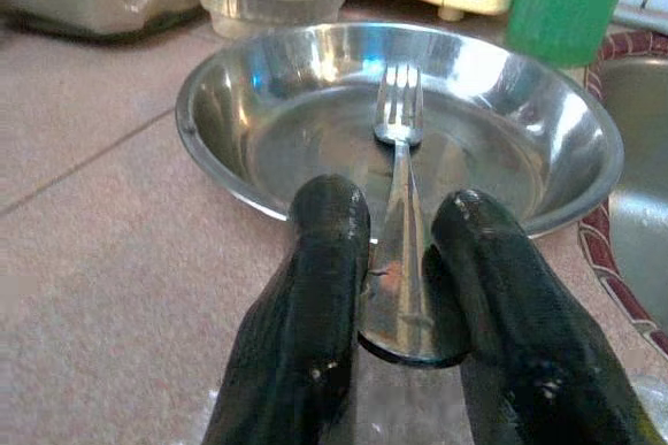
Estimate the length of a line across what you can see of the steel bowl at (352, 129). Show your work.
True size ≈ 15.5 cm
Edge pixels: (178, 129), (616, 129)
Apparent size = 616 − 178 = 438 px
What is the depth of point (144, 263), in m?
0.142
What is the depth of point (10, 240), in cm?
14.4
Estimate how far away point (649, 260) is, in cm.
36.8
